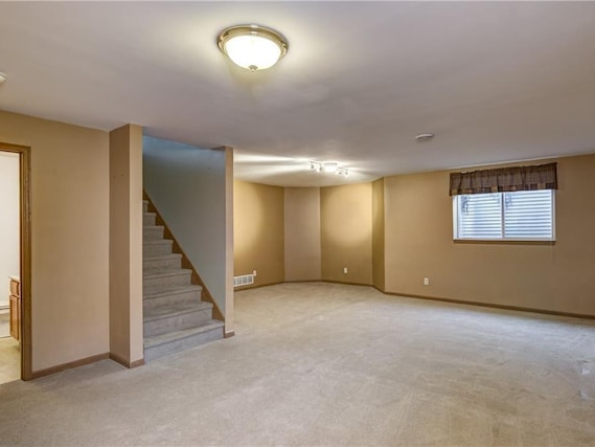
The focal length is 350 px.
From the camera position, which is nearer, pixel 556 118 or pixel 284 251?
pixel 556 118

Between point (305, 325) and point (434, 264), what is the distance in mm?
2752

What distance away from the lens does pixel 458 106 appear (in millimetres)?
2843

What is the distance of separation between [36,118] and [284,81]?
2375 millimetres

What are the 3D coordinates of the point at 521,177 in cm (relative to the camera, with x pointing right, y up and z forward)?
(333, 68, 510)

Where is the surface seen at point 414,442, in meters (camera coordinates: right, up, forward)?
(0.71, -1.32, 2.09)

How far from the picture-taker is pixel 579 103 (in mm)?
2779

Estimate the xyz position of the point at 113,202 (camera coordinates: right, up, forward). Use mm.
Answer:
(-1853, 211, 3591)

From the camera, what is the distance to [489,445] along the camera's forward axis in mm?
2031

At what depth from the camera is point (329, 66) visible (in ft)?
7.00

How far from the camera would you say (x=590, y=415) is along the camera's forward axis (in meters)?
2.33

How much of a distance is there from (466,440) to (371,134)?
2.79 m

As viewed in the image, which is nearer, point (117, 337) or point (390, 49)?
point (390, 49)

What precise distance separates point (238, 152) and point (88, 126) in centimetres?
171

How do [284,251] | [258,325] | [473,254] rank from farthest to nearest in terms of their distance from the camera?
[284,251] > [473,254] > [258,325]

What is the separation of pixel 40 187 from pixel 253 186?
462cm

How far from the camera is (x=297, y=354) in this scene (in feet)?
11.8

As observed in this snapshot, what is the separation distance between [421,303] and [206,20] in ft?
17.9

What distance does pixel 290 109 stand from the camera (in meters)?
2.92

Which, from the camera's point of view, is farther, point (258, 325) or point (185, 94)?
point (258, 325)

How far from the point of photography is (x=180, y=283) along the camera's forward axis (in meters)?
4.69

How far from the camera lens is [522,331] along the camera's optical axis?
4206mm

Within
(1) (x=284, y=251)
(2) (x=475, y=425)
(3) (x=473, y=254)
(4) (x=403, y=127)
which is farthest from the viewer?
(1) (x=284, y=251)
